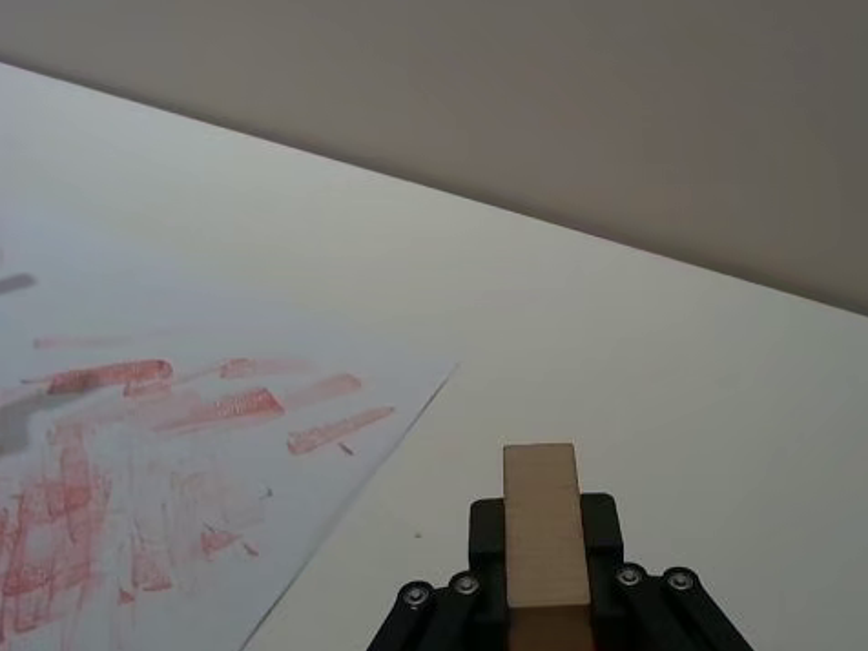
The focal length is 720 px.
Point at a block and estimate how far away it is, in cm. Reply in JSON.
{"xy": [547, 537], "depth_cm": 15.4}
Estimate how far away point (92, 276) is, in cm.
33.0
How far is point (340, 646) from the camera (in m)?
0.207
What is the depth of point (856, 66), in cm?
31.5
